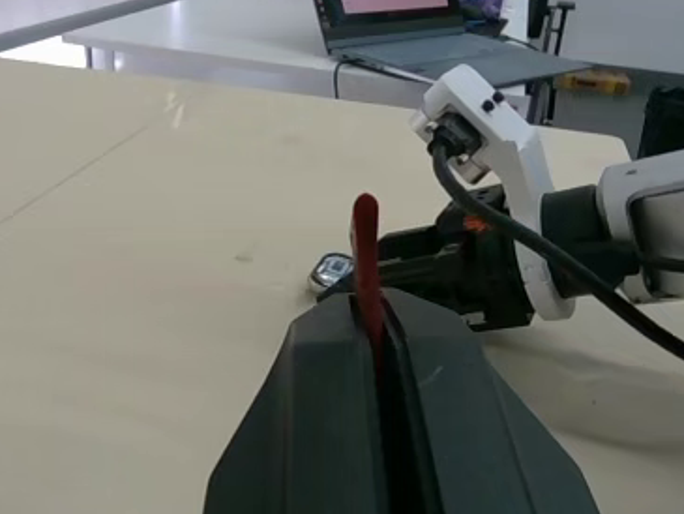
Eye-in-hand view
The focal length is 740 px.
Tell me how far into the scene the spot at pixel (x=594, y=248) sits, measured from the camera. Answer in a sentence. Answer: The spot at pixel (x=594, y=248) lies at roughly 12.2 inches from the camera.
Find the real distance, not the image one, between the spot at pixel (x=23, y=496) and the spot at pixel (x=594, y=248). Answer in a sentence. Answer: As the crow flies, the spot at pixel (x=23, y=496) to the spot at pixel (x=594, y=248) is 9.4 inches.
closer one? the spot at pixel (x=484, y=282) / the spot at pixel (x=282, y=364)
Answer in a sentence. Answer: Between the spot at pixel (x=484, y=282) and the spot at pixel (x=282, y=364), the one closer to the camera is the spot at pixel (x=282, y=364).
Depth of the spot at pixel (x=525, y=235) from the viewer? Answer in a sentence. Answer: The scene depth at the spot at pixel (x=525, y=235) is 11.5 inches.
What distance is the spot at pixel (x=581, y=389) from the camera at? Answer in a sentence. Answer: The distance from the camera to the spot at pixel (x=581, y=389) is 12.9 inches.
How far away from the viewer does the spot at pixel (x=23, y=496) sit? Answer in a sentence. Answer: From where the picture was taken, the spot at pixel (x=23, y=496) is about 9.7 inches away.
